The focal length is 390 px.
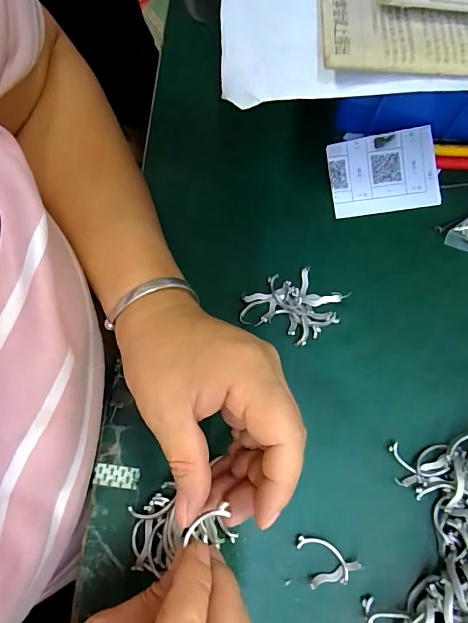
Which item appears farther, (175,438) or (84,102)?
(84,102)

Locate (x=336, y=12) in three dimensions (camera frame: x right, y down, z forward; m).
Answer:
(0.052, -0.150, 0.211)

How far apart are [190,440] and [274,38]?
8.69 inches

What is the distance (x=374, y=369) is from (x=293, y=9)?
215 mm

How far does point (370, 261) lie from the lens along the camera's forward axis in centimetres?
27.6

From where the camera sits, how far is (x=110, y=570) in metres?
0.22

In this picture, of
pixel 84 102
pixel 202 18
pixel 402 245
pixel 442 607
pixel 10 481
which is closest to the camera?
pixel 10 481

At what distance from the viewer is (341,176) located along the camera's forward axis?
287mm

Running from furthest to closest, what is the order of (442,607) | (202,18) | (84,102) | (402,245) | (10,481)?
1. (202,18)
2. (402,245)
3. (84,102)
4. (442,607)
5. (10,481)

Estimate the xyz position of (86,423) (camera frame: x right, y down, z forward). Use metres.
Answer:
(-0.077, 0.060, 0.203)

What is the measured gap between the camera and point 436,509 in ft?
0.75

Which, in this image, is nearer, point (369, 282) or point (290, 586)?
point (290, 586)

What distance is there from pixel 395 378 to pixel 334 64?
0.18m

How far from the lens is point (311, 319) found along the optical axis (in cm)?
25.9

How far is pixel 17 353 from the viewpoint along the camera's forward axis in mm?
167

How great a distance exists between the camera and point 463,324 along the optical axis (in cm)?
26.8

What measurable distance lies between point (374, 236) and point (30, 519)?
26.7 centimetres

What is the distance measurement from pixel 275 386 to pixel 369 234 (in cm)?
16.5

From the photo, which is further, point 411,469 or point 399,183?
point 399,183

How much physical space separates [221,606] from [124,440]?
0.384ft

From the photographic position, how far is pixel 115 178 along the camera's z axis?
245 millimetres

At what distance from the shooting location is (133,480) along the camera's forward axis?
0.24m

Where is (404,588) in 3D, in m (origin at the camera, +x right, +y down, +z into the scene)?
(0.101, 0.165, 0.218)
